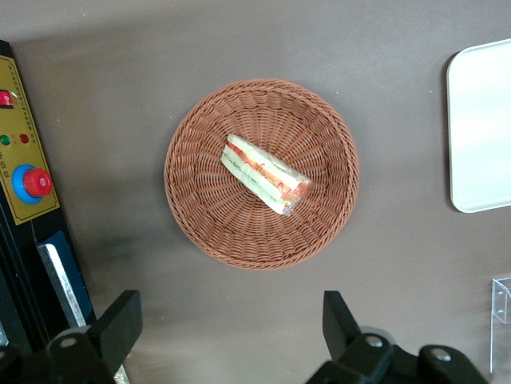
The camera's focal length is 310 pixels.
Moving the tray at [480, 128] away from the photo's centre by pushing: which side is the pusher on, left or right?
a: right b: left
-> b
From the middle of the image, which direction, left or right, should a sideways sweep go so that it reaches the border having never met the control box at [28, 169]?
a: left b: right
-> b
